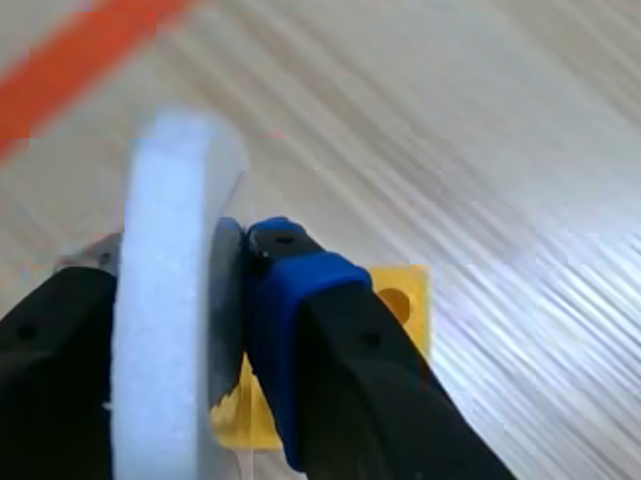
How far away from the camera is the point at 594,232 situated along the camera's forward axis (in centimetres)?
22.9

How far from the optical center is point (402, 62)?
0.235 meters

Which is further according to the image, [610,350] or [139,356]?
[610,350]

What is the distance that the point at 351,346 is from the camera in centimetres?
9.0

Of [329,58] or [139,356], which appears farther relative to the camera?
[329,58]

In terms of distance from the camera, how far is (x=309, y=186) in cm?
21.9

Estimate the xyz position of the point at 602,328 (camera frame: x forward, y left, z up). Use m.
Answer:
(0.221, -0.079, -0.025)

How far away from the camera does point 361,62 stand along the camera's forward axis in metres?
0.233

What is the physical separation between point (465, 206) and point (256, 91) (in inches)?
2.72

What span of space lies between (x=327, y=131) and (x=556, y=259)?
0.248ft

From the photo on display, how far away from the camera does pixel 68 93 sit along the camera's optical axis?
21.6 centimetres

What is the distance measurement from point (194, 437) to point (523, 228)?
0.166 m

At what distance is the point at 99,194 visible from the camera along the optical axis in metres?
0.209

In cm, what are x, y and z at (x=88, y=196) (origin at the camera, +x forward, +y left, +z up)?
(20.8, 6.3, 1.2)

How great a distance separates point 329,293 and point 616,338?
0.146 metres

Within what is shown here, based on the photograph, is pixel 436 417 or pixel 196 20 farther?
pixel 196 20

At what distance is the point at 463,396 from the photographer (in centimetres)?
20.9

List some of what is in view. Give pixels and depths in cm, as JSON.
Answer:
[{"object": "white disc", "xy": [175, 431], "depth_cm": 7.8}]
